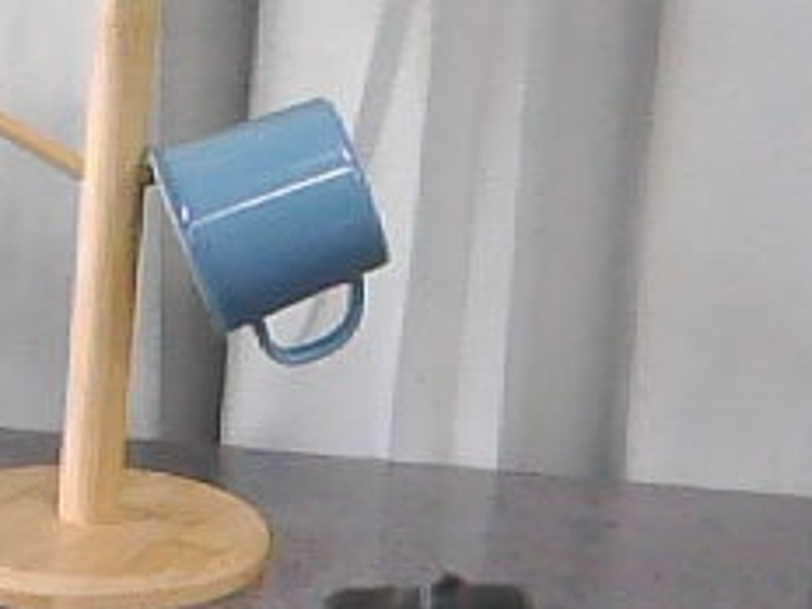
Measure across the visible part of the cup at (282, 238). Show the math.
Real span ≈ 6.6 cm
Edge pixels: (192, 269), (372, 209)
Apparent span = sqrt((372 - 192)^2 + (269 - 209)^2) = 190 px
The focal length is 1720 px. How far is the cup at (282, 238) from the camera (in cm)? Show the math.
Depth = focal length * real span / apparent span = 1720 * 6.6 / 190 = 59.7 cm
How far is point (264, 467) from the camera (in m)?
0.758
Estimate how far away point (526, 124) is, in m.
0.762
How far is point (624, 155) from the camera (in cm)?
78.0
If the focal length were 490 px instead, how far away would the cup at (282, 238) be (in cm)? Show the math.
Depth = focal length * real span / apparent span = 490 * 6.6 / 190 = 17.0 cm
